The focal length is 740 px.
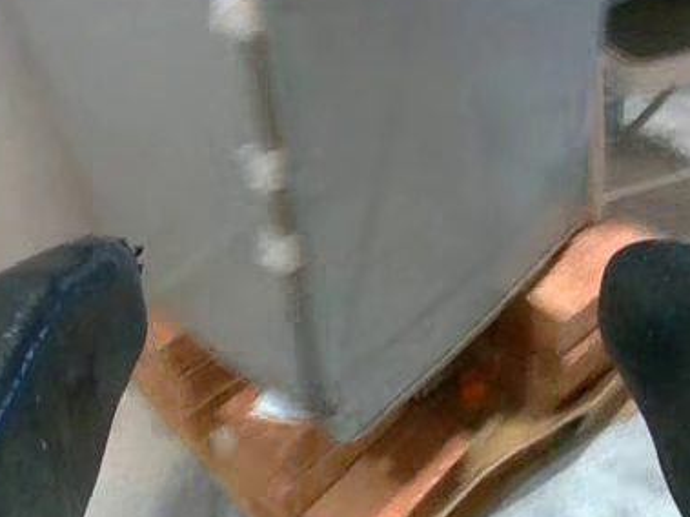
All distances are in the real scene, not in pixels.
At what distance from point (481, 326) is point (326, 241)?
0.329 meters

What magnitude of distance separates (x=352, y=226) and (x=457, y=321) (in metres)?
0.260

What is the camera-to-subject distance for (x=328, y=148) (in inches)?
21.14

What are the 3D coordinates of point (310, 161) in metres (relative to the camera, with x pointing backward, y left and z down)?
(-0.530, 0.025, -0.070)

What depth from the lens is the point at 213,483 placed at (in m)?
0.956

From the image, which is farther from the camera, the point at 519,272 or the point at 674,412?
the point at 519,272

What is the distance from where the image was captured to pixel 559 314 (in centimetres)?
87.9

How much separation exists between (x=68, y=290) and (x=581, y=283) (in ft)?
2.927

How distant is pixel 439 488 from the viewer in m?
0.871

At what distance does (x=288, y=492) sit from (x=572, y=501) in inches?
13.53

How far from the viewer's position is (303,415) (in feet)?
2.458

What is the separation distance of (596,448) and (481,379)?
0.166 metres

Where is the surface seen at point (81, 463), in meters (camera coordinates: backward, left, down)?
(-0.081, 0.029, 0.022)

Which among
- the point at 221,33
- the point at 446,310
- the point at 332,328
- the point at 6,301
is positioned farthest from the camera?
the point at 446,310

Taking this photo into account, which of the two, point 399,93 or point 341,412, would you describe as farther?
point 341,412

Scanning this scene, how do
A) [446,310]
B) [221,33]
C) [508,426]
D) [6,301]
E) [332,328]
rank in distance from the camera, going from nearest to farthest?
1. [6,301]
2. [221,33]
3. [332,328]
4. [446,310]
5. [508,426]

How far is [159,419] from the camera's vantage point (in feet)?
3.416

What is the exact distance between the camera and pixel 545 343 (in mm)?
908

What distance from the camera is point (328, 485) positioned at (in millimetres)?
860

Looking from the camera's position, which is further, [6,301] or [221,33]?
[221,33]

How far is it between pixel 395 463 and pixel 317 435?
4.95 inches

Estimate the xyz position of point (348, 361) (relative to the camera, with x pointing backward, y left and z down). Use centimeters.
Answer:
(-67.9, -0.3, 9.3)

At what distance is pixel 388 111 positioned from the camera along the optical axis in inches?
22.43
